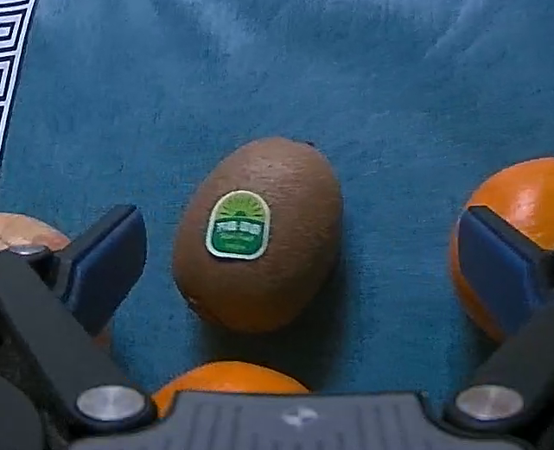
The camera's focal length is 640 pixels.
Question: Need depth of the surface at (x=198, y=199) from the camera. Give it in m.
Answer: 0.206 m

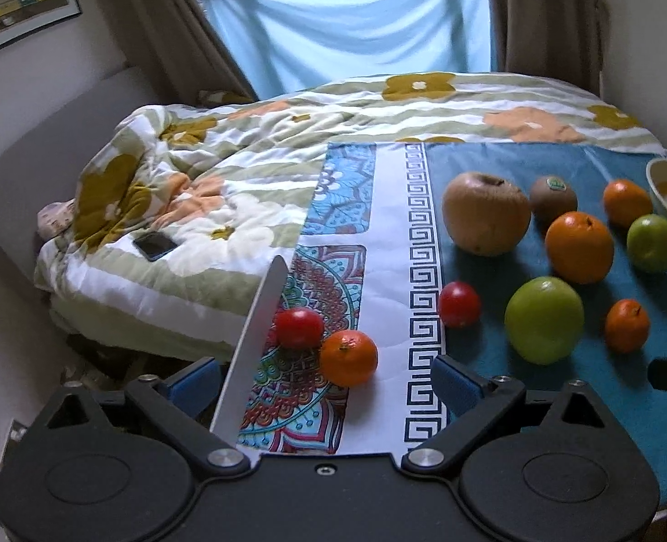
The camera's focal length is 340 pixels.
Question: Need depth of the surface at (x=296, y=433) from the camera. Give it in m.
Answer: 0.201 m

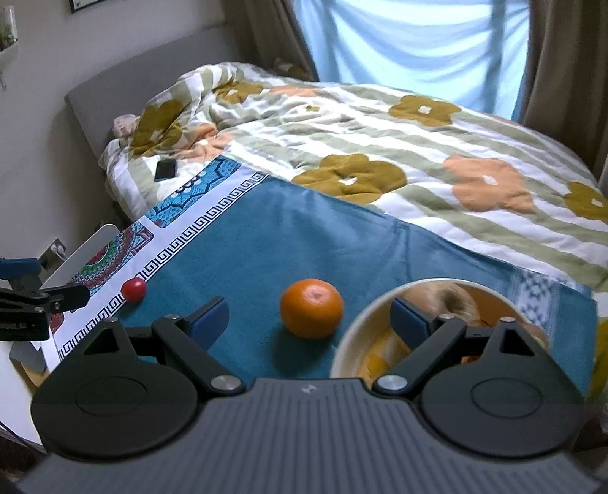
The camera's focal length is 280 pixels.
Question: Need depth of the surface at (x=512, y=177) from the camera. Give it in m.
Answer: 0.690 m

